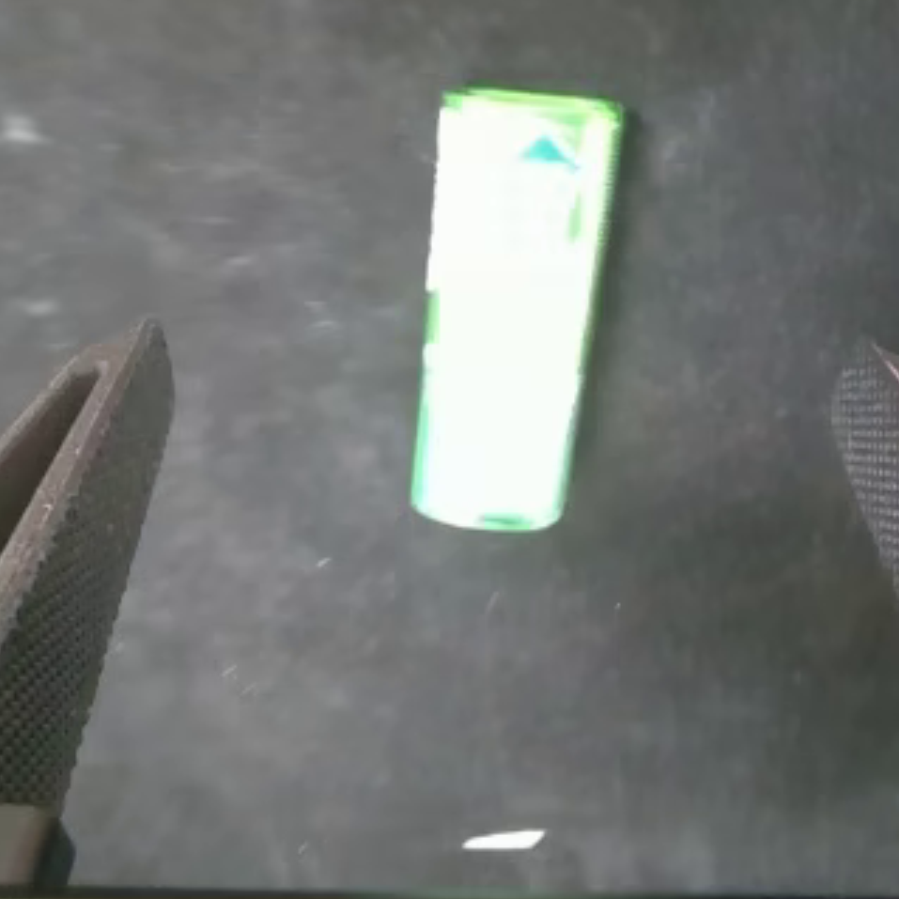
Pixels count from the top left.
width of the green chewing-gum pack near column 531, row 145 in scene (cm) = 2.9
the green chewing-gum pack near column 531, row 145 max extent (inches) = 3.2
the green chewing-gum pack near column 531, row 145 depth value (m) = 0.151
